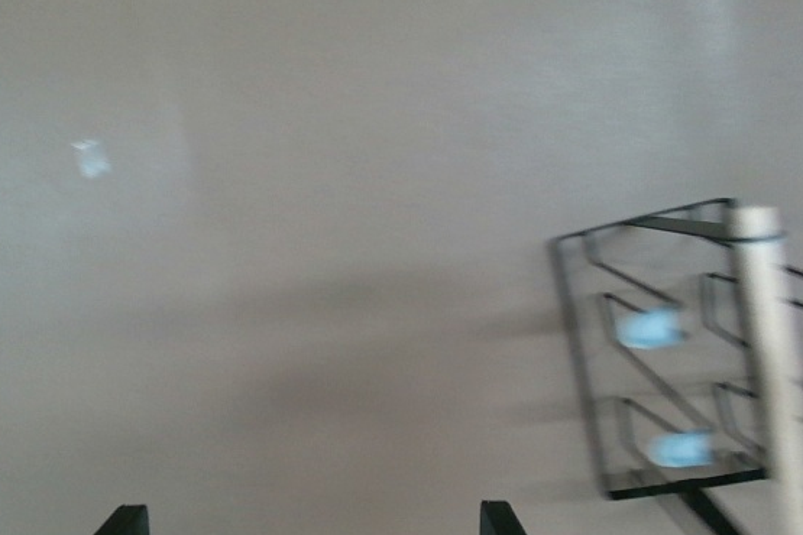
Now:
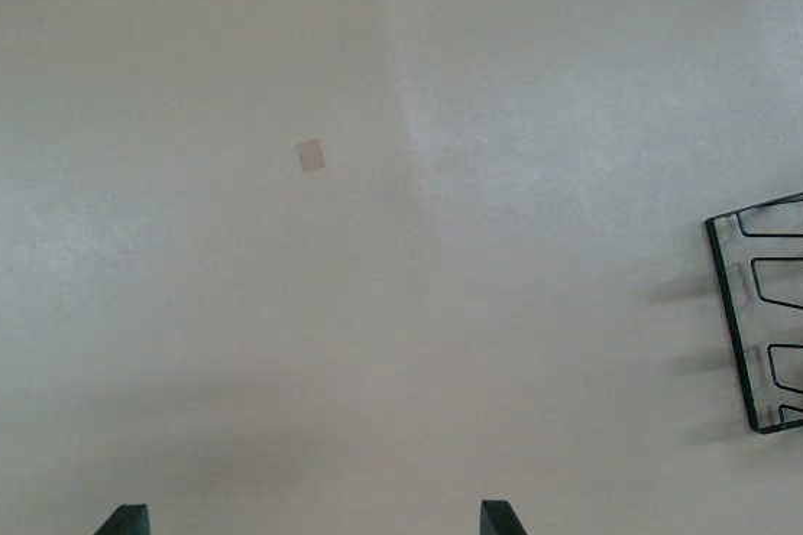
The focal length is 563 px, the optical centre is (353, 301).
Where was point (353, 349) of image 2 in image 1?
[155, 370]
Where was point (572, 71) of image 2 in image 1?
[386, 53]
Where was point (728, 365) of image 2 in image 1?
[575, 416]
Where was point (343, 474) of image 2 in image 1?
[153, 498]
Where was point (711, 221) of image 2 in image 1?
[556, 243]
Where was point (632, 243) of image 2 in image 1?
[460, 267]
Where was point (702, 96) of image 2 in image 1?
[550, 83]
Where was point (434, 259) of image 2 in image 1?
[233, 277]
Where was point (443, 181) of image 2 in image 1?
[240, 188]
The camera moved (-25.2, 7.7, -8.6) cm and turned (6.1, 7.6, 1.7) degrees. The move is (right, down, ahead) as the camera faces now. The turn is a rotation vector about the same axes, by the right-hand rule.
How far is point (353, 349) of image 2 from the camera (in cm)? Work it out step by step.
In image 1: (155, 370)
Lens distortion: small
Corrected for the turn = (155, 370) rotated by (-6.1, -7.6, -1.7) degrees = (65, 445)
Disparity in x = 65 - 353 = -288 px
Pixels from centre = 65 - 353 = -288 px
Depth = (focal length * move right - pixels from centre * move ahead) / disparity = (563 * (-25.2) - (-288) * (-8.6)) / (-288) = (-14187.6 - 2476.8) / (-288) = -16664.4 / (-288) = 57.9 cm
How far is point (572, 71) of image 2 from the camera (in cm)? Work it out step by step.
In image 1: (386, 53)
Lens distortion: small
Corrected for the turn = (386, 53) rotated by (-6.1, -7.6, -1.7) degrees = (305, 122)
Disparity in x = 305 - 572 = -267 px
Pixels from centre = 305 - 353 = -48 px
Depth = (focal length * move right - pixels from centre * move ahead) / disparity = (563 * (-25.2) - (-48) * (-8.6)) / (-267) = (-14187.6 - 412.8) / (-267) = -14600.4 / (-267) = 54.7 cm
